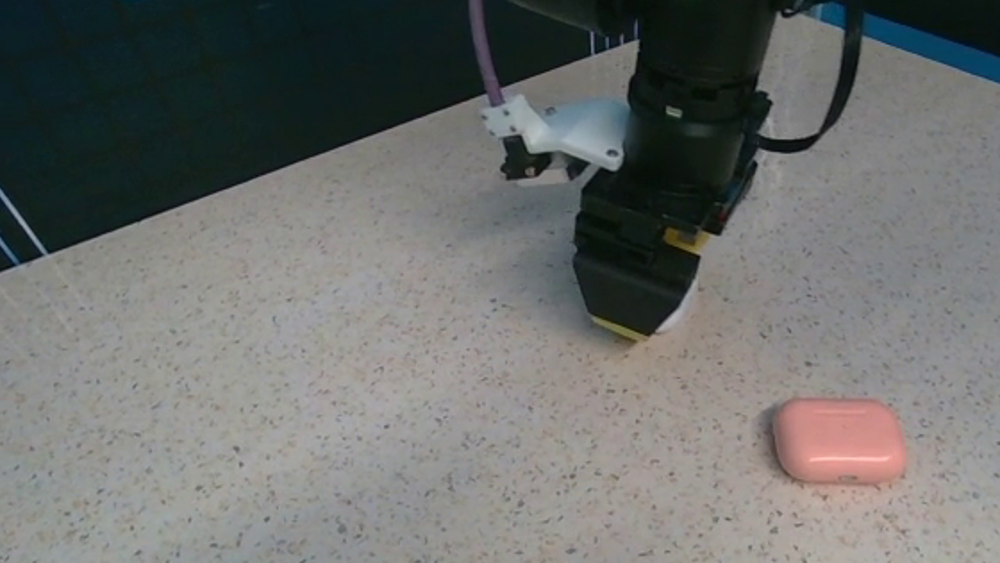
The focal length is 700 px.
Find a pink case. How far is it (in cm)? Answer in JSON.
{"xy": [833, 440], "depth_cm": 32.5}
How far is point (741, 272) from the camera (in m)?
0.444
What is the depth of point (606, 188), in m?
0.335
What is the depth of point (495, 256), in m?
0.470
